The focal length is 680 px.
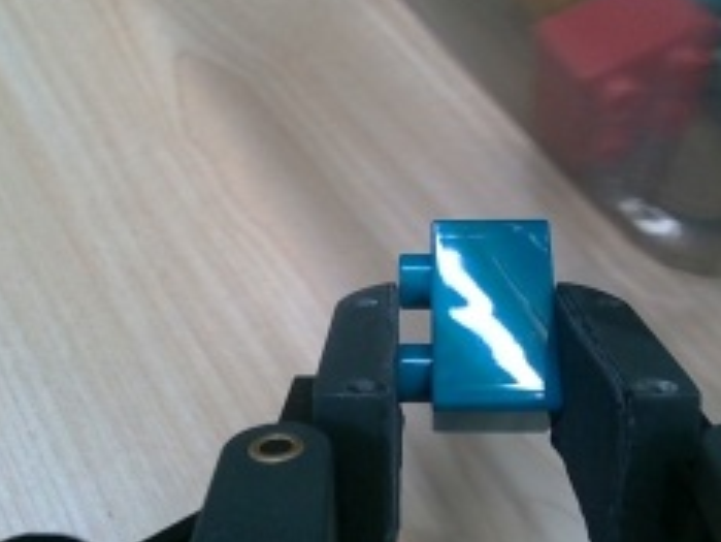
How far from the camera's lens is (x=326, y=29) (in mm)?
202

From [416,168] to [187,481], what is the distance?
0.092 meters

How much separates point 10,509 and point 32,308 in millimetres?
48

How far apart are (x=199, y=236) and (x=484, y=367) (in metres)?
0.102

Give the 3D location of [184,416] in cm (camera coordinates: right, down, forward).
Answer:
(-3.8, 3.2, 15.0)

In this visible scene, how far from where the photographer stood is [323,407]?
0.075 m

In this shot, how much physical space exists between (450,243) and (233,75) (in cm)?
11.8

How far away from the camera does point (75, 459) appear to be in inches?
5.89

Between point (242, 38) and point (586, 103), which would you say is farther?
point (242, 38)

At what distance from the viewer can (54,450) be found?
15.1 centimetres

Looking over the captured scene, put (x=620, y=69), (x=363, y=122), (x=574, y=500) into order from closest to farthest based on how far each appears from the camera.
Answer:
(x=574, y=500) → (x=620, y=69) → (x=363, y=122)

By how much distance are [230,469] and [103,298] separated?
11.3 centimetres

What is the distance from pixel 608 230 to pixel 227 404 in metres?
0.096

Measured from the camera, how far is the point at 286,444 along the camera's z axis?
7.2cm

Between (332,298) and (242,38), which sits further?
(242,38)

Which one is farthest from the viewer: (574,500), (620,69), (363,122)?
(363,122)

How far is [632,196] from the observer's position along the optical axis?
6.16 inches

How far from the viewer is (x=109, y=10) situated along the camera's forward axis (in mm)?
221

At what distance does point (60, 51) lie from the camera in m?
0.215

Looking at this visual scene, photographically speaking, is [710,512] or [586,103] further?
[586,103]

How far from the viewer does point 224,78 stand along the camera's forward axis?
0.199 m

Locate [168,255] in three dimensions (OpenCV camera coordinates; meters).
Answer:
(-0.047, -0.004, 0.172)

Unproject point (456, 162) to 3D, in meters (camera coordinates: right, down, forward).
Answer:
(0.025, -0.028, 0.172)
